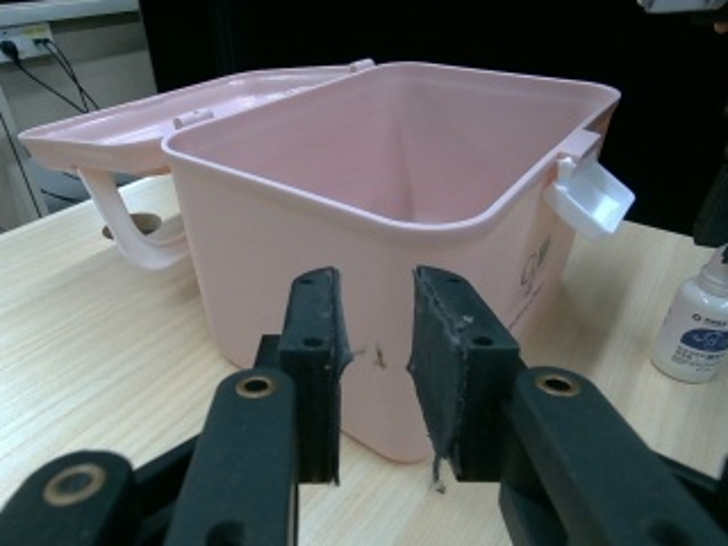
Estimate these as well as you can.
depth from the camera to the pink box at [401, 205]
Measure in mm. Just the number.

407

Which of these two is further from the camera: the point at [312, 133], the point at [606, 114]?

point at [312, 133]

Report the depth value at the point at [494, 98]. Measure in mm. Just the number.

331

